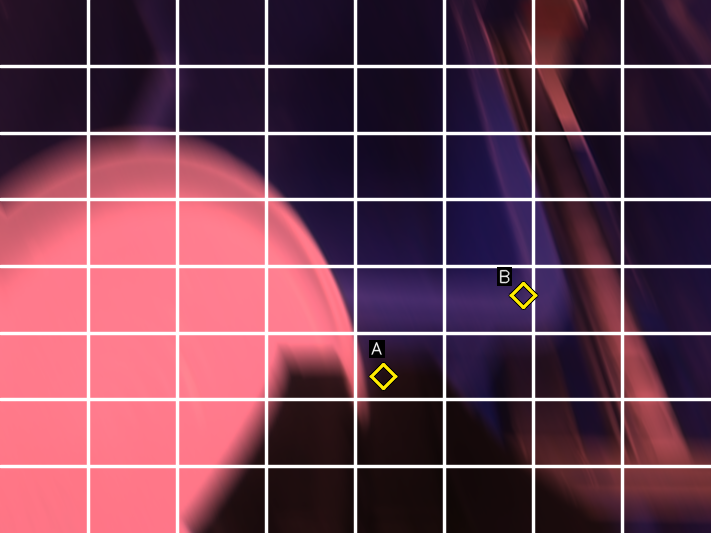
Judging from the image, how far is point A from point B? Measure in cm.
14.1 cm

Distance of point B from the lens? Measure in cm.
23.0 cm

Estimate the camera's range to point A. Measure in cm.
10.5 cm

